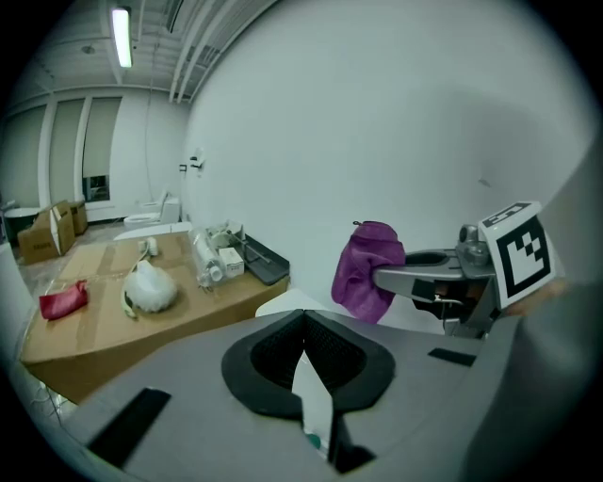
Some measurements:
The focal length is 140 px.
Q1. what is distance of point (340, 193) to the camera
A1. around 0.334 meters

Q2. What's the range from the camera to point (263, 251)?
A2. around 0.554 meters

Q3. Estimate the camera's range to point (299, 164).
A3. around 0.401 meters

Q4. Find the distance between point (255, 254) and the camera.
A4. around 0.546 meters

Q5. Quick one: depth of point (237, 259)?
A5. around 0.446 meters

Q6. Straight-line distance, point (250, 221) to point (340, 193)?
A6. around 0.428 meters

